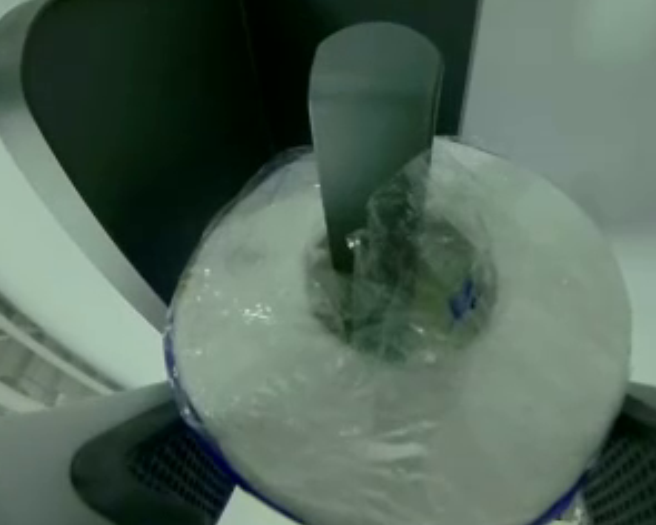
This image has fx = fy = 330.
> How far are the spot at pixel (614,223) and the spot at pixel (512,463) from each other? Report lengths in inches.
5.1 in
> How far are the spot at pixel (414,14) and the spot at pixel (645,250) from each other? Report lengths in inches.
6.5 in
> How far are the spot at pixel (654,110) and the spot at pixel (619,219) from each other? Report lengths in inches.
2.3 in
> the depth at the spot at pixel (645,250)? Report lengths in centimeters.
12.8 cm
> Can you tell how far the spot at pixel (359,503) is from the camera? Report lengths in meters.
0.067 m
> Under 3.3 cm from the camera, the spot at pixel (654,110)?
no
